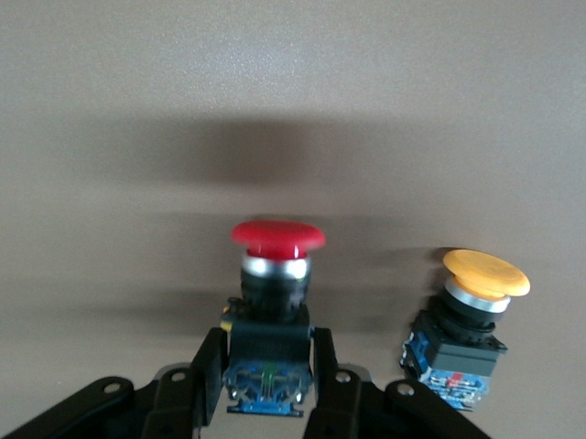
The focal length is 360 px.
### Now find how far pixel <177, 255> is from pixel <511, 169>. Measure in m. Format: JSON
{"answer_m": 0.174}

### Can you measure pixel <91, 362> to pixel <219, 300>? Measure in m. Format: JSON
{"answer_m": 0.084}

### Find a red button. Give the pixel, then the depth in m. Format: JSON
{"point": [276, 239], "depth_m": 0.152}

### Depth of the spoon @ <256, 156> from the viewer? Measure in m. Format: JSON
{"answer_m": null}

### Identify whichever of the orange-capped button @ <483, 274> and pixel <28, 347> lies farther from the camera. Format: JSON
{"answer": "pixel <28, 347>"}

